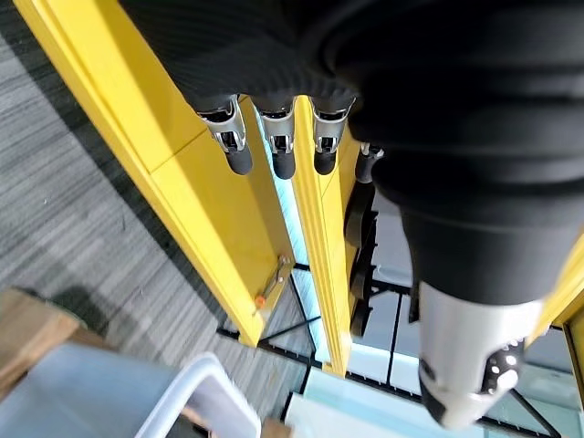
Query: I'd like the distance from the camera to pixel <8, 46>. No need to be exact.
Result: 0.52 metres
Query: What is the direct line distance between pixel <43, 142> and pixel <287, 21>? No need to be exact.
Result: 0.76 metres
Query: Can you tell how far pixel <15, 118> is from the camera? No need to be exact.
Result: 0.55 metres
